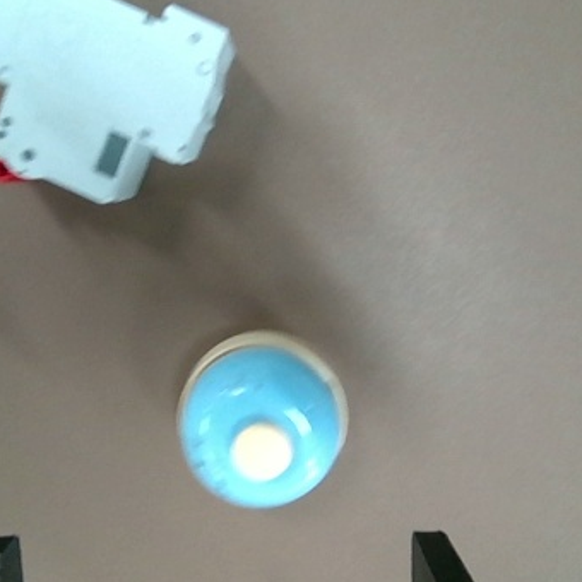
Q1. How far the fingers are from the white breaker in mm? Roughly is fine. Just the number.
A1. 140

